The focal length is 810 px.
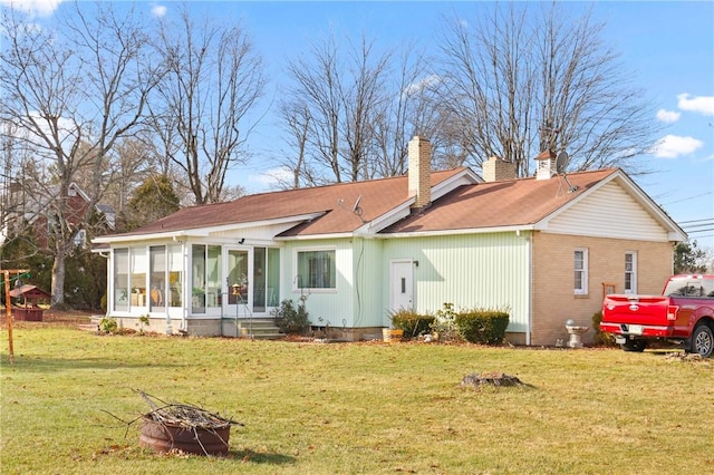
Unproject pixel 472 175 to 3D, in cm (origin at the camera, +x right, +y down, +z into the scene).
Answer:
(384, -206, 2695)

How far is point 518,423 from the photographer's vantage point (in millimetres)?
10484

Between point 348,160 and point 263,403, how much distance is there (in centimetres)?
3595

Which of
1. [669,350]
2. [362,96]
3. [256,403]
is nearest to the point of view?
[256,403]

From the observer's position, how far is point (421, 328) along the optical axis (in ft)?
71.7

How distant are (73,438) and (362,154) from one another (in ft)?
127

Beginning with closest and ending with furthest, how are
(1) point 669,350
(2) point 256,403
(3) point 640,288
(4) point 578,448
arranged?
(4) point 578,448 → (2) point 256,403 → (1) point 669,350 → (3) point 640,288

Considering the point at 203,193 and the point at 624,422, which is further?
the point at 203,193

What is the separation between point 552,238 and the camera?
21188 mm

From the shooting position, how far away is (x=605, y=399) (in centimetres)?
1227

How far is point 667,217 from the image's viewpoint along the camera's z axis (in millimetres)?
24406

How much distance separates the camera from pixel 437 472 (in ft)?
26.1

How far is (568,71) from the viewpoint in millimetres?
42188

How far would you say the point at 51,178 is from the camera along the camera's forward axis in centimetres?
4869

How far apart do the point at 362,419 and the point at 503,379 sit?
10.7 feet

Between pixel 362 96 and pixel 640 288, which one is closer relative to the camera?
pixel 640 288

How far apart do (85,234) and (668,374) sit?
2954 cm

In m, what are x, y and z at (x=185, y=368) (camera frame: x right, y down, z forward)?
(-3.32, 2.54, 15.67)

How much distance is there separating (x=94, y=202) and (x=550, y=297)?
2214 cm

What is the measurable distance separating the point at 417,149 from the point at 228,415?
1523cm

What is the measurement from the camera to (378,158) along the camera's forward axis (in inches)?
1854

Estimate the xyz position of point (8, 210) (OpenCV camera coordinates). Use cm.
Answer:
(-1390, -109, 3228)

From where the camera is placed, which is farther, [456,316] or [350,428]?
[456,316]
